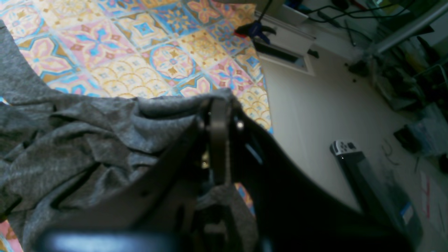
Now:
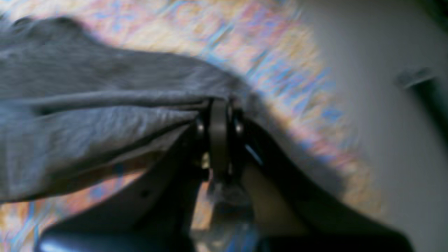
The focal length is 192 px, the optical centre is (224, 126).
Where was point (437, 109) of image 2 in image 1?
[358, 177]
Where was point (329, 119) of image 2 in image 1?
hidden
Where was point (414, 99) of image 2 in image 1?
[342, 166]
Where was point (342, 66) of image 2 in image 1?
[289, 127]
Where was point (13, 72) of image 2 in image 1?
out of view
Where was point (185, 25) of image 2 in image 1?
[164, 61]
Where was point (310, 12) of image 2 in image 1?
[272, 78]
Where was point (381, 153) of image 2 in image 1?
hidden
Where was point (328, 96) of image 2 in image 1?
hidden
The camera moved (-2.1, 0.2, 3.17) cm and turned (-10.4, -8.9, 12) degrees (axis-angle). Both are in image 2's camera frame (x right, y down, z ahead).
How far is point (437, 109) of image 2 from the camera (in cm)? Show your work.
Same point in image 1: (358, 177)
Lens distortion: too large to triangulate
Estimated depth ~ 33.2 cm
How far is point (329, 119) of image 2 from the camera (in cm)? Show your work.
Same point in image 1: hidden, so can't triangulate
Estimated depth ~ 29.4 cm
